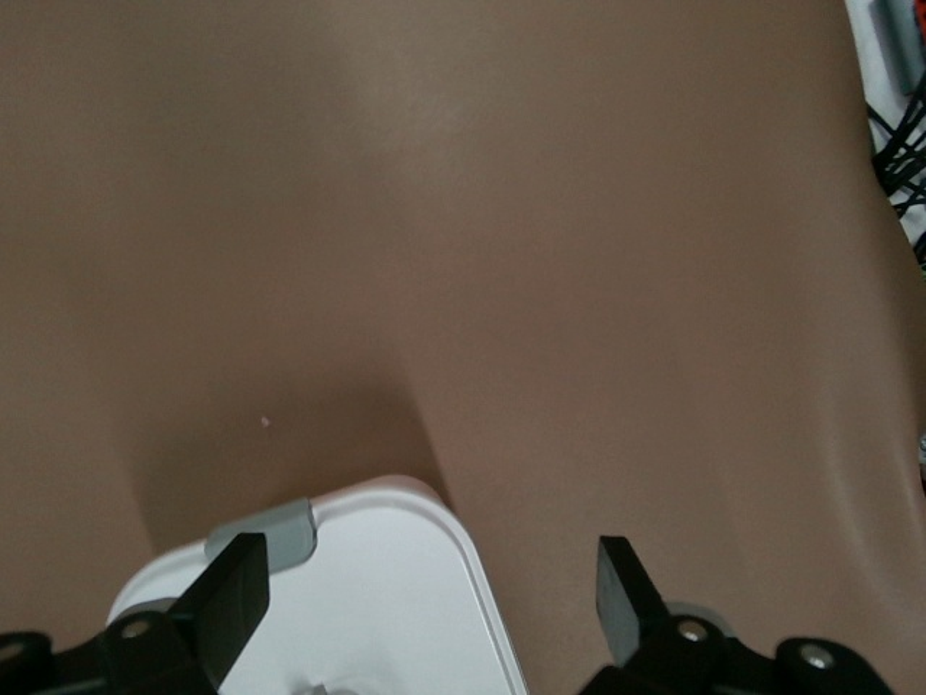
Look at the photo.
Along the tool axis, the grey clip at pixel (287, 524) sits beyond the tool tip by 16 cm.
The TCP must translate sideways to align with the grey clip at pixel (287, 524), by 10 cm to the left.
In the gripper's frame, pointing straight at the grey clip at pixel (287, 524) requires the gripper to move down.
